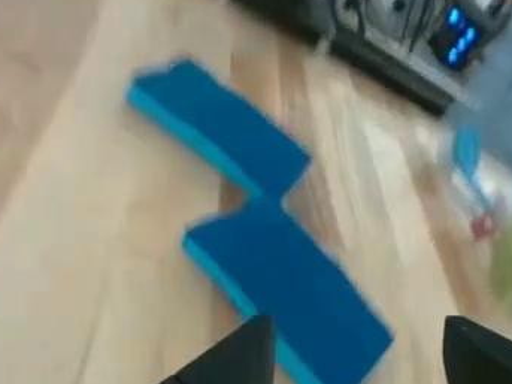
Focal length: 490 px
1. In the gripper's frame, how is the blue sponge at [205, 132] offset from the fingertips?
Left by 67 millimetres; up by 26 millimetres; forward by 160 millimetres.
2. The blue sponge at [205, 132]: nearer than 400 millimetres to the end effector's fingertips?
Yes.
